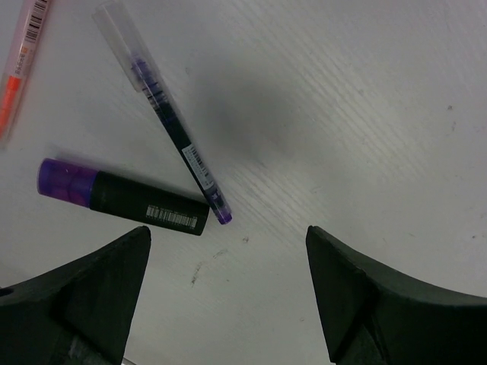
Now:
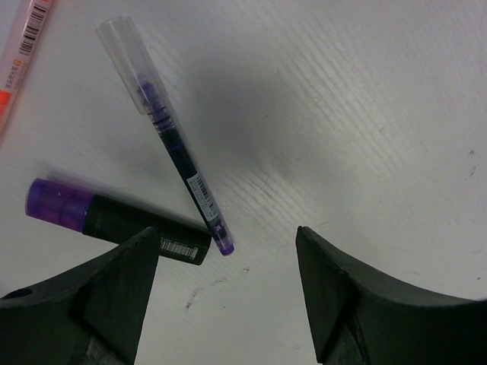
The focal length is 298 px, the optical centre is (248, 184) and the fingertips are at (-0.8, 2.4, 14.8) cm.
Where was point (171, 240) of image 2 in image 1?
[171, 210]
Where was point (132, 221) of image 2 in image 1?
[134, 194]
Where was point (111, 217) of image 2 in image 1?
[115, 192]
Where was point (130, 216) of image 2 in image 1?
[132, 189]
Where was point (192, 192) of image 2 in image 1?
[187, 162]
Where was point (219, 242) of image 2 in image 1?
[217, 211]
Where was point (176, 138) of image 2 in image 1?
[169, 110]
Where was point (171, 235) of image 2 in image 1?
[171, 206]
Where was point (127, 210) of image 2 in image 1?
[129, 184]
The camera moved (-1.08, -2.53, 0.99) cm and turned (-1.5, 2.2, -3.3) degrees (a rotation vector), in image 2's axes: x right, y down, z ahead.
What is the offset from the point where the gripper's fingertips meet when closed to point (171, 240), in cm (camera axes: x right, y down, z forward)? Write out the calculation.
Match in image 1: (171, 210)
Lens distortion: small
Without the rotation = (171, 210) rotated by (1.5, -2.2, 3.3) degrees = (158, 198)
Disparity in y = 198 - 240 = -42 px
Pixels from centre = 198 - 184 = 14 px
Depth = (focal length * move down - pixels from centre * move ahead) / disparity = (298 * (-2.53) - 14 * 0.99) / (-42) = (-753.94 - 13.86) / (-42) = -767.8 / (-42) = 18.3 cm
Right of the camera = (x - centre x) * depth / focal length = (171 - 248) * 18.3 / 298 = -4.7 cm
Down from the camera = (y - centre y) * depth / focal length = (240 - 184) * 18.3 / 298 = 3.4 cm
From the fingertips = (right, down, depth) - fingertips = (-4.7, 3.4, 18.3) - (-0.8, 2.4, 14.8) = (-3.9, 1.0, 3.5) cm
Between the fingers? no
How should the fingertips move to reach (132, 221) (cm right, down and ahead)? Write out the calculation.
Match in image 1: (134, 194)
Lens distortion: small
Without the rotation = (134, 194) rotated by (1.5, -2.2, 3.3) degrees = (121, 179)
Disparity in y = 179 - 221 = -42 px
Pixels from centre = 179 - 184 = -5 px
Depth = (focal length * move down - pixels from centre * move ahead) / disparity = (298 * (-2.53) - (-5) * 0.99) / (-42) = (-753.94 - (-4.95)) / (-42) = -748.99 / (-42) = 17.8 cm
Right of the camera = (x - centre x) * depth / focal length = (132 - 248) * 17.8 / 298 = -6.9 cm
Down from the camera = (y - centre y) * depth / focal length = (221 - 184) * 17.8 / 298 = 2.2 cm
From the fingertips = (right, down, depth) - fingertips = (-6.9, 2.2, 17.8) - (-0.8, 2.4, 14.8) = (-6.1, -0.2, 3.0) cm
Between the fingers? no
